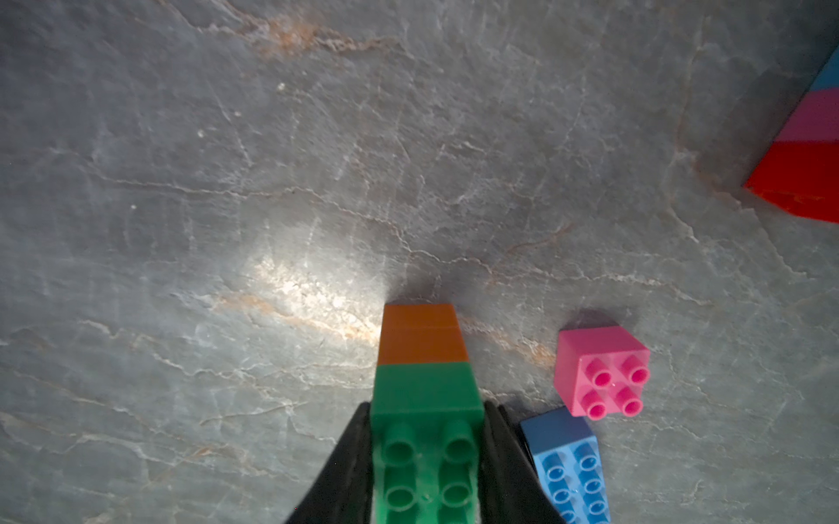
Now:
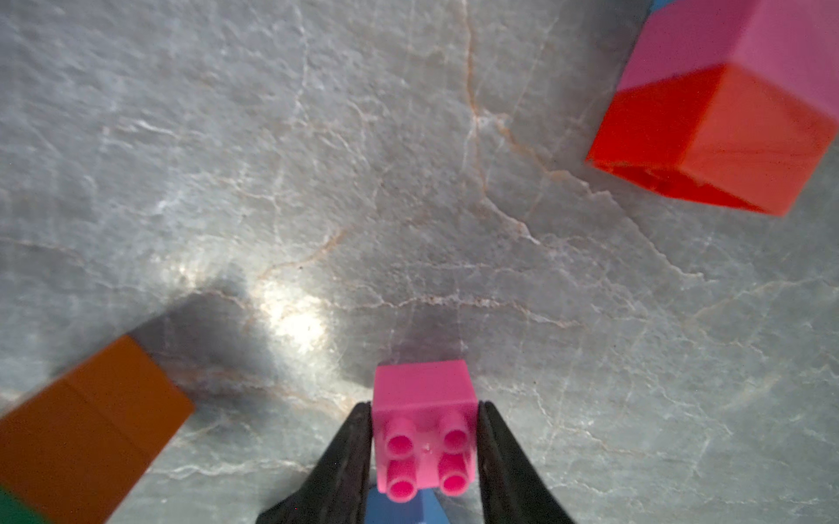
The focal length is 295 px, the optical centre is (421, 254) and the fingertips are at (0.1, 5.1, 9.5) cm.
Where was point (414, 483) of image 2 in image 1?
[605, 407]
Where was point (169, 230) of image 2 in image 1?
[460, 215]
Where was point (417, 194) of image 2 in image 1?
[626, 202]
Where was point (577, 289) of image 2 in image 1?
[716, 277]
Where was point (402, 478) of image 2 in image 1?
[599, 403]
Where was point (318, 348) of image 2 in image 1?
[530, 305]
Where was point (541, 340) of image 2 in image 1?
[683, 313]
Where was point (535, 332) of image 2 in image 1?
[679, 307]
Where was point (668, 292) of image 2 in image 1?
[779, 285]
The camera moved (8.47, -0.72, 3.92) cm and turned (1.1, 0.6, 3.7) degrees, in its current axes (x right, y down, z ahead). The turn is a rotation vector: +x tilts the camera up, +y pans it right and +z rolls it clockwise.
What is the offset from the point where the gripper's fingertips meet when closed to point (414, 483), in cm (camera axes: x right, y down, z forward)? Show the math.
In image 1: (605, 407)
Lens distortion: small
With the camera's turn undone = (605, 407) rotated by (-1.1, -0.6, -3.7) degrees = (612, 401)
Shift in x = 612 - 414 = 198 px
Pixels from centre = 612 - 421 = 191 px
Depth = (focal length × move right - pixels from centre × move ahead) / shift = (295 × 8.47 - 191 × 3.92) / 198 = (2498.65 - 748.72) / 198 = 1749.93 / 198 = 8.8 cm
Right of the camera ≈ -0.2 cm
Down from the camera ≈ 6.4 cm
From the fingertips = (right, down, depth) - fingertips = (-0.2, 6.4, 8.8) - (0.1, 5.1, 9.5) = (-0.3, 1.3, -0.7) cm
Is that point where the fingertips would close? yes
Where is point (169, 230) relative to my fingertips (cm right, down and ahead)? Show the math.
In image 1: (460, 215)
Lens distortion: small
With the camera's turn undone = (460, 215) rotated by (-1.1, -0.6, -3.7) degrees = (454, 218)
Shift in x = 454 - 169 = 285 px
Pixels from centre = 454 - 421 = 33 px
Depth = (focal length × move right - pixels from centre × move ahead) / shift = (295 × 8.47 - 33 × 3.92) / 285 = (2498.65 - 129.36) / 285 = 2369.29 / 285 = 8.3 cm
Right of the camera = (x - centre x) × depth / focal length = (169 - 421) × 8.3 / 295 = -7.1 cm
Down from the camera = (y - centre y) × depth / focal length = (230 - 254) × 8.3 / 295 = -0.7 cm
From the fingertips = (right, down, depth) - fingertips = (-7.1, -0.7, 8.3) - (0.1, 5.1, 9.5) = (-7.2, -5.8, -1.2) cm
Is that point where the fingertips would close? no
